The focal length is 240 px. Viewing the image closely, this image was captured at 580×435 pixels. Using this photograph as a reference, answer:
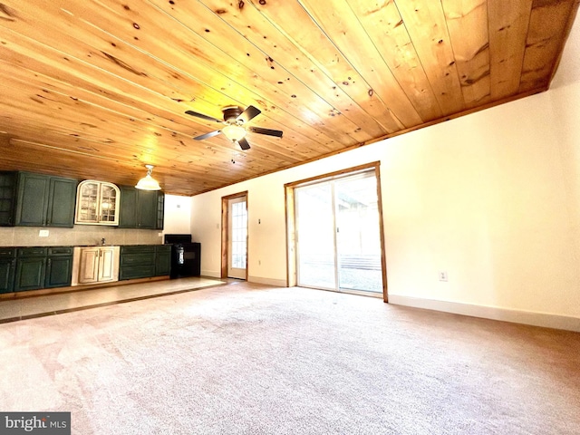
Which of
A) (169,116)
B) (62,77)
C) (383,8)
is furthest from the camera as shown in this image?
(169,116)

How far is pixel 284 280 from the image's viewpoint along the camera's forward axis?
185 inches

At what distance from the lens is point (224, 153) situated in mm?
3967

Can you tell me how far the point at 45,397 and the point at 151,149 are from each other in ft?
10.9

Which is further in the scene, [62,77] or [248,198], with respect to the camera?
[248,198]

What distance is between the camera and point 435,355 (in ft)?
5.89

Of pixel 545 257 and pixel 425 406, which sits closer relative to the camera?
pixel 425 406

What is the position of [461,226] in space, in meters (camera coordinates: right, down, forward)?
(2.06, 0.10, 2.84)

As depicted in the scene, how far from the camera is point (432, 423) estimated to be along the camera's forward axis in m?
1.13

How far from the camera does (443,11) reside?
1.60 meters

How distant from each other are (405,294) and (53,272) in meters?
6.29

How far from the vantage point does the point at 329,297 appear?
3.70m

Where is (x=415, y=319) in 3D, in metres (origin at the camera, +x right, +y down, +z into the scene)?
(1.39, 1.13, 2.62)

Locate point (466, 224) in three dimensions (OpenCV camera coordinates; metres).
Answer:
(2.09, 0.08, 2.81)

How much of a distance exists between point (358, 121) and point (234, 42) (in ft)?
6.00

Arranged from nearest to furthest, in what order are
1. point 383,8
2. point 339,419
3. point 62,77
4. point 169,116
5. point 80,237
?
point 339,419, point 383,8, point 62,77, point 169,116, point 80,237

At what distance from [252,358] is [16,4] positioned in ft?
9.08

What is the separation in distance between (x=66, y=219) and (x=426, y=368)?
661cm

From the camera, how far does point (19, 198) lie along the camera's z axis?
176 inches

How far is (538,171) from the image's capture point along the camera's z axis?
2426mm

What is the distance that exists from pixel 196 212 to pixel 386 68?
6.34m

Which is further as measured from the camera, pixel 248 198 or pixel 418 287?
pixel 248 198

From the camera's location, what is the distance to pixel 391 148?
3465mm
